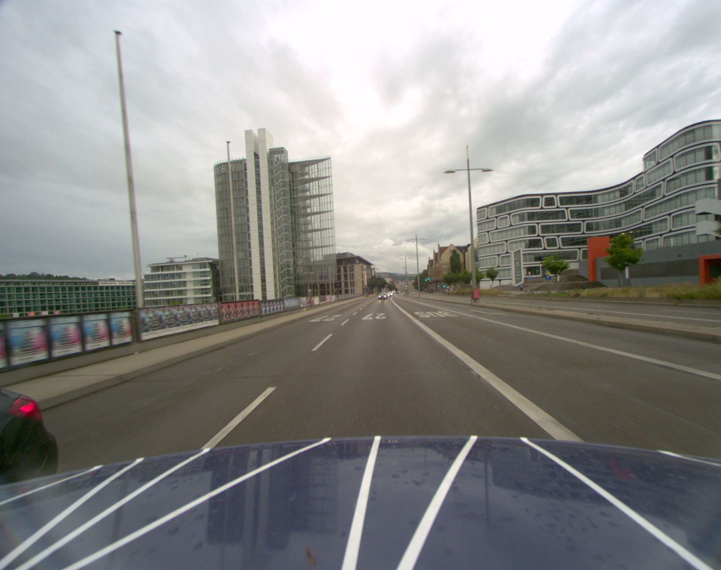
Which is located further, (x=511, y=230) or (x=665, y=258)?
(x=511, y=230)

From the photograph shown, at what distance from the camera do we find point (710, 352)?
5.69 m

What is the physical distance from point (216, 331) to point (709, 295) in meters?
27.4

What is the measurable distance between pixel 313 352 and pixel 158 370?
11.5 ft

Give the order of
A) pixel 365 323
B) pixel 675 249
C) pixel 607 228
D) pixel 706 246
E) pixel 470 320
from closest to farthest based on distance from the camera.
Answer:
pixel 470 320 → pixel 365 323 → pixel 706 246 → pixel 675 249 → pixel 607 228

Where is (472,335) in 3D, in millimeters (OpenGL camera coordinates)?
(3755, -1701, -9236)

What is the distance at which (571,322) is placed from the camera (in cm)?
1122

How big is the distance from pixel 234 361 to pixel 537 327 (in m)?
10.2

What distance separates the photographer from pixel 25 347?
218 inches

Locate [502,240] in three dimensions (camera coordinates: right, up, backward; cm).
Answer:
(3950, 1227, -7656)

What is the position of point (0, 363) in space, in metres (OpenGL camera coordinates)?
(-6.00, -1.31, -5.13)

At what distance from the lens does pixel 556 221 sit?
70740 mm

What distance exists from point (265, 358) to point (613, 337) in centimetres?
988

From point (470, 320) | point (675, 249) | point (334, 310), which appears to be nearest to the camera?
point (470, 320)

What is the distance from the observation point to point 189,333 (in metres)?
9.91

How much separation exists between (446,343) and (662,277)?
5158 cm

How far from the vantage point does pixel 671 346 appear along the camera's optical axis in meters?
6.39

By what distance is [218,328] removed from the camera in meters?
11.7

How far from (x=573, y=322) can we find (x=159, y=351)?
14889 mm

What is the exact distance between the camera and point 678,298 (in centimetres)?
1779

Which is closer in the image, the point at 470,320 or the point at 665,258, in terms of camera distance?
the point at 470,320

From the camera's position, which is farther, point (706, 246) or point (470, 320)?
point (706, 246)

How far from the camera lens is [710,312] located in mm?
13122
